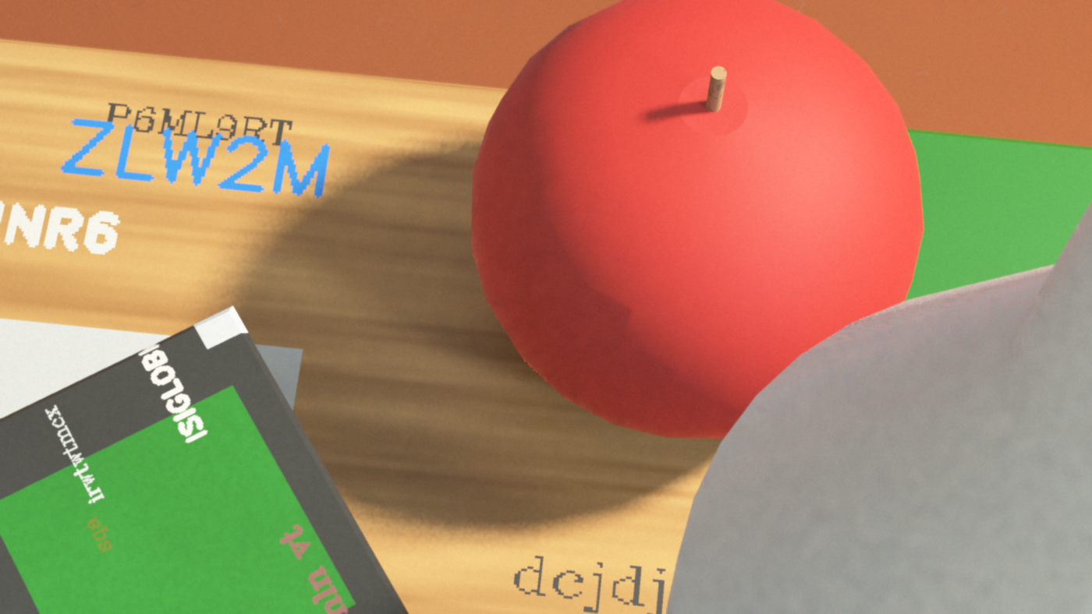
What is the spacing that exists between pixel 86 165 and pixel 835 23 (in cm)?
82.8

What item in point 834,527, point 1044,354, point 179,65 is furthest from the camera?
point 179,65

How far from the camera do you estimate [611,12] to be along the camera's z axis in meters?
0.41

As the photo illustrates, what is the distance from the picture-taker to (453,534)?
43.2 cm

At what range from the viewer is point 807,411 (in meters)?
0.22

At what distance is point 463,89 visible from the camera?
47.4cm

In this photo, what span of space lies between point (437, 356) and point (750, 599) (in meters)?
0.23

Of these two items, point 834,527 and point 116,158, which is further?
point 116,158

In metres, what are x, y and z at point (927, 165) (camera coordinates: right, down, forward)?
(0.076, -0.028, 0.469)

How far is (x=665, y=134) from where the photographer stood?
1.266ft

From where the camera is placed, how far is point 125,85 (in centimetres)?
47.3

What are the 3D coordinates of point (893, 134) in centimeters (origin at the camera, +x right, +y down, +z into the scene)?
(5.9, -2.9, 40.2)

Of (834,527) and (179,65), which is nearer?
(834,527)

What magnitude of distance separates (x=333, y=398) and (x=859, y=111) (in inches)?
4.53

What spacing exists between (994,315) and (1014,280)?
1.1 centimetres

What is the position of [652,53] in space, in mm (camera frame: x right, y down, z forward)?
(18, -42, 394)

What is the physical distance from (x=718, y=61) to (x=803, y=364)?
0.16 meters

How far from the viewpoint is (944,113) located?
4.014 feet

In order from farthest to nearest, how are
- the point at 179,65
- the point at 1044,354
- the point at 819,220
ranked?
the point at 179,65
the point at 819,220
the point at 1044,354

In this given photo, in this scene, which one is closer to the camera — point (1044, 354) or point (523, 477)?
point (1044, 354)

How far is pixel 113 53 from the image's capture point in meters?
0.48

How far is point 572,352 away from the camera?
0.40 meters

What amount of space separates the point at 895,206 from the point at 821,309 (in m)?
0.02
